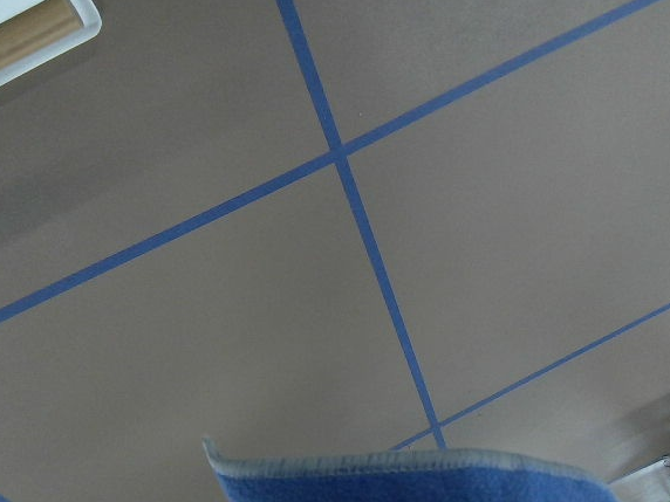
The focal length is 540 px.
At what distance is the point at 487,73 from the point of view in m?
0.421

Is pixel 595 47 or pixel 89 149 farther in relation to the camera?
pixel 595 47

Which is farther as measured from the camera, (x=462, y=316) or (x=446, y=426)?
(x=446, y=426)

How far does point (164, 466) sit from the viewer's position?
1.742 feet

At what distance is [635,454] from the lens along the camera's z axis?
35.63 inches

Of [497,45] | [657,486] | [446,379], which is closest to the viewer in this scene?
[497,45]

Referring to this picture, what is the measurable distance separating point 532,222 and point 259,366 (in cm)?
29.2

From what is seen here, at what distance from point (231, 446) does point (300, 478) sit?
1.386 feet

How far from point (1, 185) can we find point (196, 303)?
16.4 centimetres

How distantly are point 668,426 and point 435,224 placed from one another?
2.241 feet

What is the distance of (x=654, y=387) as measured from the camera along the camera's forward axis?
0.798 m

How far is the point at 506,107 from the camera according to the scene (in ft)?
1.454

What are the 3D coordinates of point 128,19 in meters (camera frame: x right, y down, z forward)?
(-0.121, -0.136, 0.319)

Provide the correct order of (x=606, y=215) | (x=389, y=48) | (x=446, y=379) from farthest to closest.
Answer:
1. (x=446, y=379)
2. (x=606, y=215)
3. (x=389, y=48)

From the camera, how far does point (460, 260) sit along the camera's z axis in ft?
1.705

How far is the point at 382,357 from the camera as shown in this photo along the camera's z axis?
556 millimetres

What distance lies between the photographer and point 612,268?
23.93 inches

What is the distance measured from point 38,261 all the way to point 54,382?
0.380 feet

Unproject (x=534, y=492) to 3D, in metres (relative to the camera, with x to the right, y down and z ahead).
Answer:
(0.061, 0.074, 0.167)

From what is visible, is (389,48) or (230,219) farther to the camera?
(230,219)

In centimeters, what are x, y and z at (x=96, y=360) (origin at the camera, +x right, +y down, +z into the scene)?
(-19.4, 9.0, 43.7)

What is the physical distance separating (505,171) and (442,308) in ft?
0.489

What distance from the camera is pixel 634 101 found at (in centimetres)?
48.7
